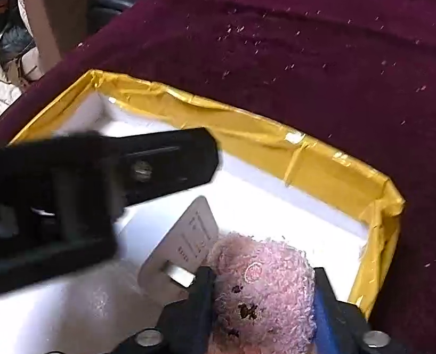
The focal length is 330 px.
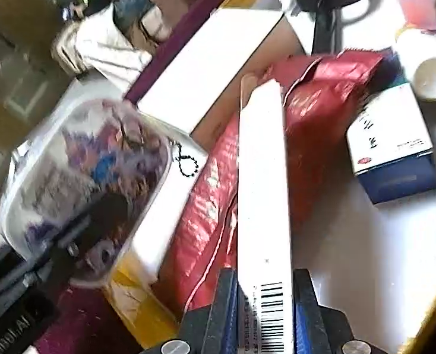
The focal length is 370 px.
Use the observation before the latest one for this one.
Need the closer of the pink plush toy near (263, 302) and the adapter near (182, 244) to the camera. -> the pink plush toy
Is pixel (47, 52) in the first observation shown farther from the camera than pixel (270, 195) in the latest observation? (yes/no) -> yes
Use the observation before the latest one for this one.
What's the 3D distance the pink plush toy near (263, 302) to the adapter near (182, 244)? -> approx. 1.9 inches
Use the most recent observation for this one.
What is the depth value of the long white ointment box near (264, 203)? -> approx. 4.9 inches
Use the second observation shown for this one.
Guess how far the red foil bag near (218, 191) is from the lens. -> approx. 6.7 inches
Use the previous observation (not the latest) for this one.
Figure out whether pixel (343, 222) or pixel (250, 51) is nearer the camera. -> pixel (343, 222)
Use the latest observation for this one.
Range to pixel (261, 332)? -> approx. 3.9 inches
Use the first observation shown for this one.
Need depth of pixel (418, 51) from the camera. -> approx. 10.5 inches
